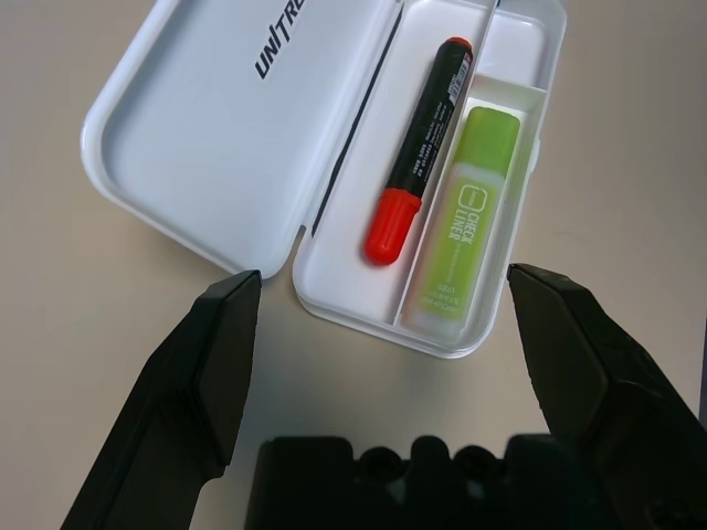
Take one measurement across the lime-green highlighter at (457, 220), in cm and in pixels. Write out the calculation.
True span ≈ 2.5 cm
Edges: (436, 214), (489, 231)
Span in the image = √((489 − 436)² + (231 − 214)²) = 56 px
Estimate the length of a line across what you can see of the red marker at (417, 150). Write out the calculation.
True span ≈ 1.7 cm
Edges: (402, 144), (436, 158)
Span in the image = √((436 − 402)² + (158 − 144)²) = 37 px
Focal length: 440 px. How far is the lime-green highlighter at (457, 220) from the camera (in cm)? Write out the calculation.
Distance = focal length × true span / span in the image = 440 × 2.5 / 56 = 19.6 cm
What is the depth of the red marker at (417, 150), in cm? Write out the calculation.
Distance = focal length × true span / span in the image = 440 × 1.7 / 37 = 20.2 cm
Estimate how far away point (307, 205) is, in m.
0.19
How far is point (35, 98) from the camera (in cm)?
21.9
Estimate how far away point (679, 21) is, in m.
0.24
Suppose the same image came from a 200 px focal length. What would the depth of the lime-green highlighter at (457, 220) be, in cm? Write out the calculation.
Distance = focal length × true span / span in the image = 200 × 2.5 / 56 = 8.9 cm
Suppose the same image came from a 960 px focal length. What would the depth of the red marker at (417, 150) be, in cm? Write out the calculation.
Distance = focal length × true span / span in the image = 960 × 1.7 / 37 = 44.1 cm
